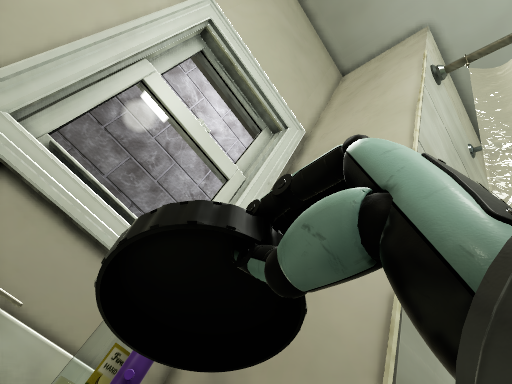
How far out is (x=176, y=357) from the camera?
6.81 inches

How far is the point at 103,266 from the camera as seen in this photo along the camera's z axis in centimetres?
13.4

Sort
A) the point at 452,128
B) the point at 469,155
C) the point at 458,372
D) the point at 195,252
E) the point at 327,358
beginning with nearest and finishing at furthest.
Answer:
the point at 458,372 < the point at 195,252 < the point at 327,358 < the point at 452,128 < the point at 469,155

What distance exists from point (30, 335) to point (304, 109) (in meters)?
1.055

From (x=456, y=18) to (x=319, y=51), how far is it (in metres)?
0.561

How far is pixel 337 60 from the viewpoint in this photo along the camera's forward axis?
1464mm

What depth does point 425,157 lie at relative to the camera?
84mm

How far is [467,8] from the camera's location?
1.132 m

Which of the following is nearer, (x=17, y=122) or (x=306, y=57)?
(x=17, y=122)

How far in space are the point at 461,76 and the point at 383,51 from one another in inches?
14.25

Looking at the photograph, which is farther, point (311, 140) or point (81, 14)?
point (311, 140)

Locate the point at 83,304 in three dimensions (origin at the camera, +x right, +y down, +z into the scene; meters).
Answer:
(-0.293, 0.191, 0.481)

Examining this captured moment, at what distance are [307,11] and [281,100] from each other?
676 mm

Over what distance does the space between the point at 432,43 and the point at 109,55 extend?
1232 mm

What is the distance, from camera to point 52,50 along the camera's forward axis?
533 millimetres

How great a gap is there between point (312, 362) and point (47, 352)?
0.386 meters

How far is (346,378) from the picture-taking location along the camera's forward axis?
1.085ft

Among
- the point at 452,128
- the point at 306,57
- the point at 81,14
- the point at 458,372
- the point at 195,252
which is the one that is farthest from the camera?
the point at 306,57

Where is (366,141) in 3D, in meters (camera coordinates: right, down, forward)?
(0.040, -0.018, 0.104)

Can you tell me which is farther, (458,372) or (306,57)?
(306,57)

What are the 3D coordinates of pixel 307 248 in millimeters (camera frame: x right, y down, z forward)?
(15, 17, 84)

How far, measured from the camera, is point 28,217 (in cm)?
46.0

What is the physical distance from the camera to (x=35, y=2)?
55.1cm
